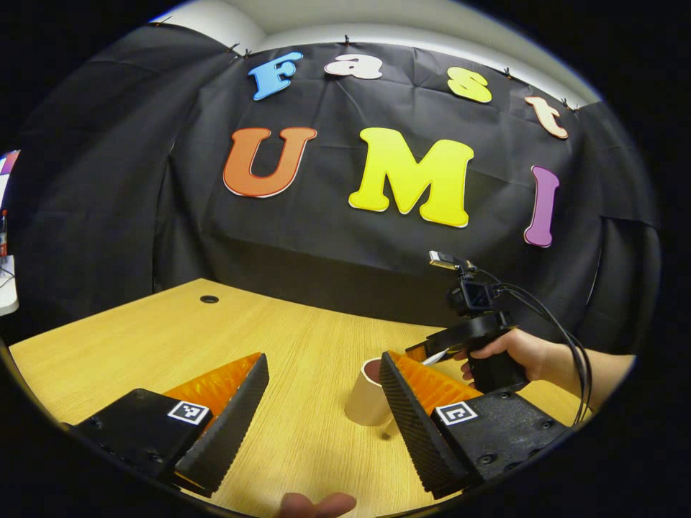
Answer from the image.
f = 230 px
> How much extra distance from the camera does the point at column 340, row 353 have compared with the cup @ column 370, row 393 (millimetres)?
195 millimetres
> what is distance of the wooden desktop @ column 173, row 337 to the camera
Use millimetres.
314 millimetres
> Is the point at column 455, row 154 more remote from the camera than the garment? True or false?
no garment in view
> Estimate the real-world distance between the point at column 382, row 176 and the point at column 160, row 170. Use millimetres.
712 millimetres
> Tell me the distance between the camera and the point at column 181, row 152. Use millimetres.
545 millimetres
